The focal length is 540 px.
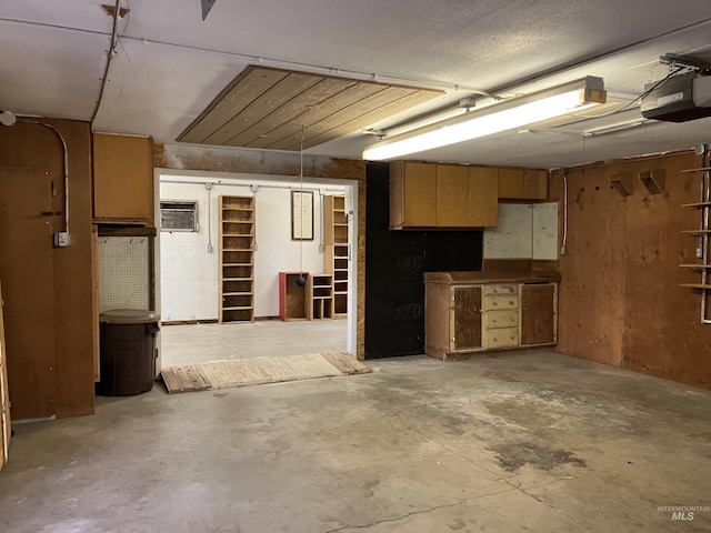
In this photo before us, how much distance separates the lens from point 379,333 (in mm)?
6227

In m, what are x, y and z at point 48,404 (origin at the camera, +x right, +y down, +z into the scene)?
(-2.30, 1.03, 4.05)

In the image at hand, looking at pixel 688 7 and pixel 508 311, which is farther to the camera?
pixel 508 311

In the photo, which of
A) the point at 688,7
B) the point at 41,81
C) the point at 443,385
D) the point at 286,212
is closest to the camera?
the point at 688,7

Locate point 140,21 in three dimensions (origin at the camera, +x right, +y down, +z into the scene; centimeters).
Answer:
(-90, -102, 227)

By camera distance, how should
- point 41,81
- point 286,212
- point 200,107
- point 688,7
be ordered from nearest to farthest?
point 688,7 < point 41,81 < point 200,107 < point 286,212

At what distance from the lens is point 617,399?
470 centimetres

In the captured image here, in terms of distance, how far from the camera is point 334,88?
3.14 meters

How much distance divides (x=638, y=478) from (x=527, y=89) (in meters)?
2.35

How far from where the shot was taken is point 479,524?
8.56ft

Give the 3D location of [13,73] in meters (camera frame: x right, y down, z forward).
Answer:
(-1.87, -1.05, 2.97)

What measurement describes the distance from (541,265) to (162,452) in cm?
520

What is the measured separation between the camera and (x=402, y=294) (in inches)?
250

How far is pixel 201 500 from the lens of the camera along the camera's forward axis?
2.84 m

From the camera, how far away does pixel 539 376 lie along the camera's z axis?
5488 mm

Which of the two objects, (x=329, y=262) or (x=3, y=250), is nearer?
(x=3, y=250)

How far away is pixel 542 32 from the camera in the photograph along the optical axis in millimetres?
2381

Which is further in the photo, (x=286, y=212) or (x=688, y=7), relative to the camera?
(x=286, y=212)

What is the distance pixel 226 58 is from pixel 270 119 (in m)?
1.22

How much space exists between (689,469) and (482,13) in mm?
2897

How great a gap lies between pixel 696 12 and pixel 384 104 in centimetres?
181

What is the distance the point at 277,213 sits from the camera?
9.52 meters

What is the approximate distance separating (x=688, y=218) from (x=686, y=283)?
63 centimetres
